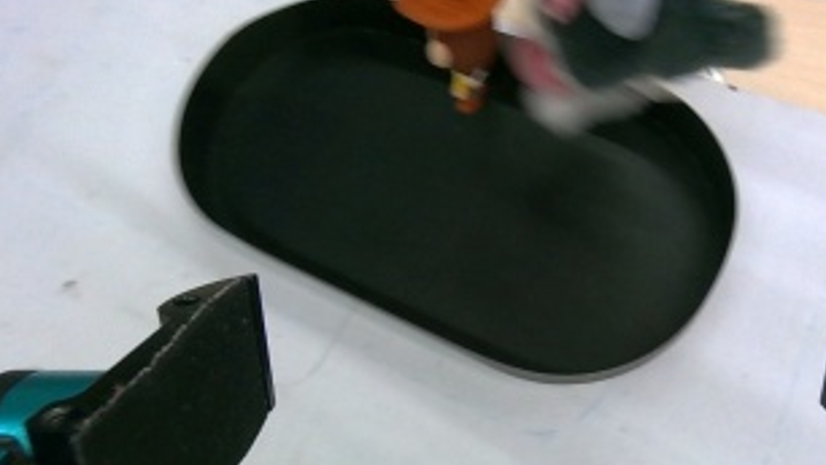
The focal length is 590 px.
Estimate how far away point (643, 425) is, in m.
0.257
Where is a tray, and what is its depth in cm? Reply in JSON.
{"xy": [452, 258], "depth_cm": 29.7}
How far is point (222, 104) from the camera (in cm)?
34.7
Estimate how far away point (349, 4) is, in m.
0.332
